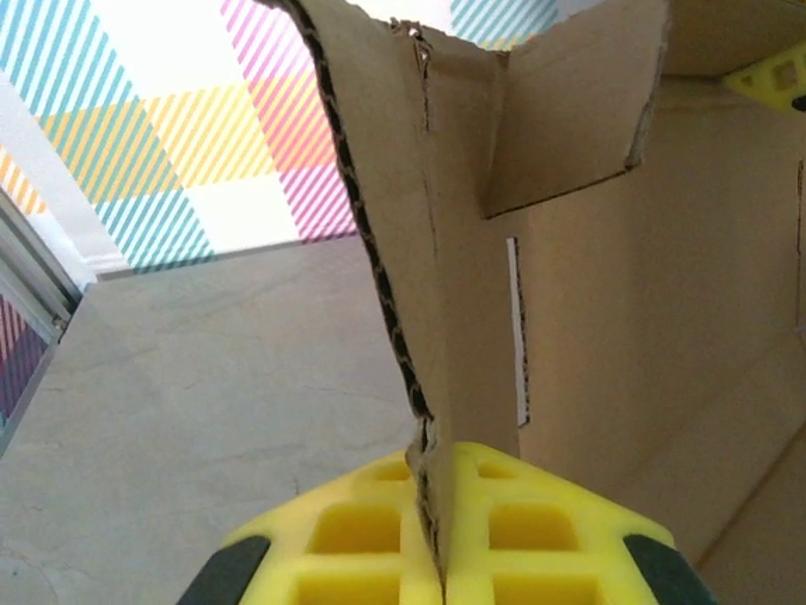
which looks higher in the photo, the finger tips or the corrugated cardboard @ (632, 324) the corrugated cardboard @ (632, 324)
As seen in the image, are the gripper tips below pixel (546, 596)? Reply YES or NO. NO
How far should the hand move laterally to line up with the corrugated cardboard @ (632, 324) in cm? right by 6.4 centimetres
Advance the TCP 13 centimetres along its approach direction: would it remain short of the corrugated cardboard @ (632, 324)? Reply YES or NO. NO
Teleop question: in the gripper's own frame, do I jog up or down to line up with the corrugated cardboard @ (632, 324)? down
